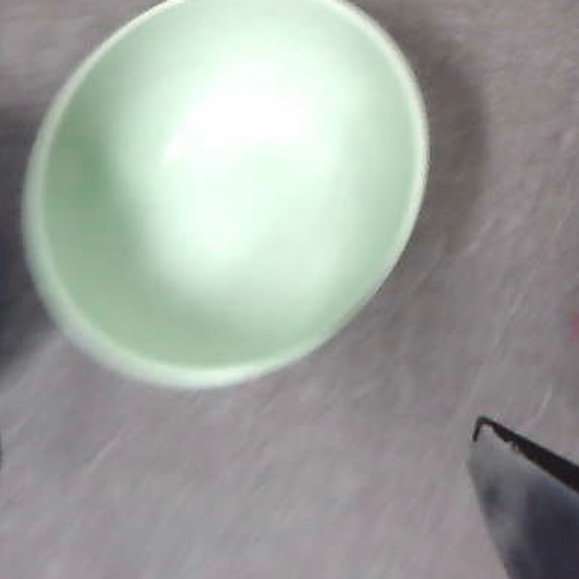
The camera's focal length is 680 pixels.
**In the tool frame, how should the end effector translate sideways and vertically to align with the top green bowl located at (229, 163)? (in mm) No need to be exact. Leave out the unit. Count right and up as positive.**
-3, 25

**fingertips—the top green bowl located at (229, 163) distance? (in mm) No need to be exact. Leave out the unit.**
169

